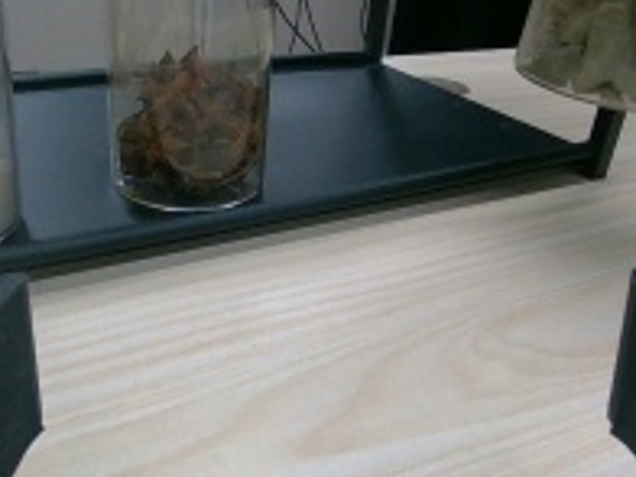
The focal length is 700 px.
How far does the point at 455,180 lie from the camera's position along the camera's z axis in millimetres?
327

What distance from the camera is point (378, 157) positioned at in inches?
13.67

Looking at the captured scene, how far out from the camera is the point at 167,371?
200 mm

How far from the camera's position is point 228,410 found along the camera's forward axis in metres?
0.188

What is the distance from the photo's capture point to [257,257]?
0.265 m

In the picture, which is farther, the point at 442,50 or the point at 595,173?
the point at 442,50

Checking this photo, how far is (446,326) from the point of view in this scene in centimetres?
23.6

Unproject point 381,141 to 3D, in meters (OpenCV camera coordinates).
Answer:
(0.032, -0.050, 0.369)

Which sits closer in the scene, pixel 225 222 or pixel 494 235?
pixel 225 222

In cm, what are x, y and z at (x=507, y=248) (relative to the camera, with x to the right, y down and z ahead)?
(7.7, 0.4, 29.3)

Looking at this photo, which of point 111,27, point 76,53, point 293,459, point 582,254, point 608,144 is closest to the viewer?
point 293,459

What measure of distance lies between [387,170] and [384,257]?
72 mm

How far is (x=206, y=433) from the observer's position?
0.180 metres

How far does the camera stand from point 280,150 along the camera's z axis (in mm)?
344

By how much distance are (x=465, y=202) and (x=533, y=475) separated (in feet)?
0.550

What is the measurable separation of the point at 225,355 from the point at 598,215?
20.3 centimetres

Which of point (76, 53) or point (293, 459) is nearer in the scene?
point (293, 459)

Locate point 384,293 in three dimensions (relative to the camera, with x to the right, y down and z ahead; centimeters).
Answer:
(2.3, 2.0, 25.1)

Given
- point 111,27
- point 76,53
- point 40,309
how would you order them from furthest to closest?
1. point 76,53
2. point 111,27
3. point 40,309

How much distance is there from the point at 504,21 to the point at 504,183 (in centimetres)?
131.0

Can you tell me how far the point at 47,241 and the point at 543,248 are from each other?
0.639 ft

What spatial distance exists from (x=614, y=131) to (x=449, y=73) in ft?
0.714

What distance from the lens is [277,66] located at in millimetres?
468
